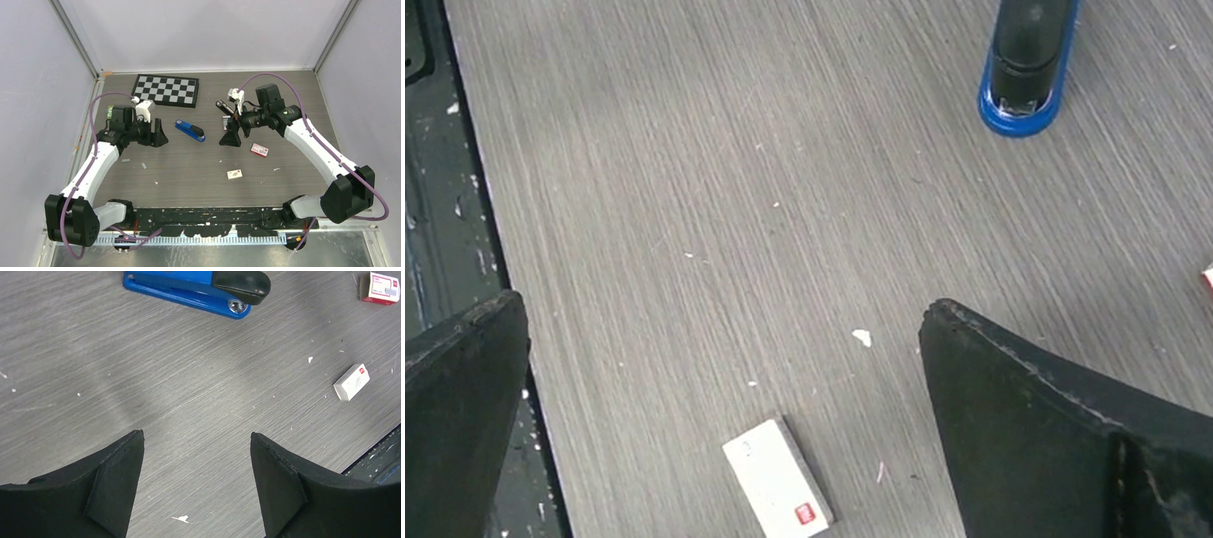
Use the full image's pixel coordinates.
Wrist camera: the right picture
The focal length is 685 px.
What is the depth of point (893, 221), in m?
0.344
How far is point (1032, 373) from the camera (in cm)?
9.7
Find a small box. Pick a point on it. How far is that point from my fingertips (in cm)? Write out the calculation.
Where the fingertips would meet: pixel (722, 314), depth ≈ 14.9 cm
Small box: pixel (778, 483), depth ≈ 32.7 cm
Ahead = object depth - fingertip depth = 32.7 - 14.9 = 17.8 cm
Right of the fingertips ≈ 2.3 cm
Down from the fingertips ≈ 10.3 cm
Straight-line distance = √(ahead² + right² + down²) = √(17.8² + 2.3² + 10.3²) = 20.7 cm
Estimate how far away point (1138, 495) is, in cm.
7.0
